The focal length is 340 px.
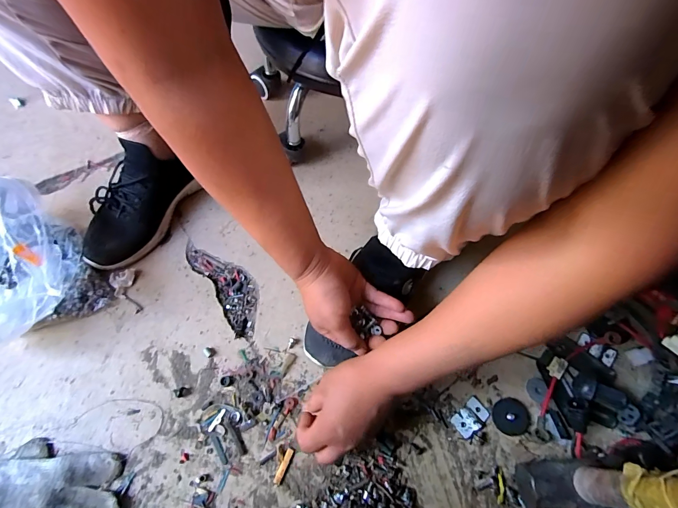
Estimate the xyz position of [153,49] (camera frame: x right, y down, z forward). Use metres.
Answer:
(-0.109, -0.121, 0.203)

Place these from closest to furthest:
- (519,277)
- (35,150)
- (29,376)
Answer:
(519,277), (29,376), (35,150)

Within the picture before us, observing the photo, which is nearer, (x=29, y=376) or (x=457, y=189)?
(x=457, y=189)

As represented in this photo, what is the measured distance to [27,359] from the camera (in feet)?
1.405

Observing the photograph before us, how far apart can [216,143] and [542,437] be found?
457mm

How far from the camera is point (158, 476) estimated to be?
1.239ft

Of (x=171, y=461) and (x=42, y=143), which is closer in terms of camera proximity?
(x=171, y=461)

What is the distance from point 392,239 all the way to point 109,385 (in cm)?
38.5

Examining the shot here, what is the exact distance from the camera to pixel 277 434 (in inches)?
15.83

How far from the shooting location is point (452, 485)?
0.385 metres

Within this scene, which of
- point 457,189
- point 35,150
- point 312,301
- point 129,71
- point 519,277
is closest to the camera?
point 457,189

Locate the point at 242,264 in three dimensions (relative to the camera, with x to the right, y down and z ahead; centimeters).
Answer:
(-14.1, 1.6, 50.6)

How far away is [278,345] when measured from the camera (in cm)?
45.1

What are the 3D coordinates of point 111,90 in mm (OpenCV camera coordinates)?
(-265, -190, 400)

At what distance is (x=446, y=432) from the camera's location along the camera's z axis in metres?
0.409

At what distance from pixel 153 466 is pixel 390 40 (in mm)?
465

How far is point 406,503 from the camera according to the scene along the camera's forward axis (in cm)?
37.3

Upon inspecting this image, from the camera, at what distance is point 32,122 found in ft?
2.059

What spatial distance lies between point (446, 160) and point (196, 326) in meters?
0.415

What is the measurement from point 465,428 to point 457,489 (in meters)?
0.064

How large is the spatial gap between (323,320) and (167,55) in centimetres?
26.0

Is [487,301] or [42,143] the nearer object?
[487,301]

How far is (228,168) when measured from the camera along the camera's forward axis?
0.865ft
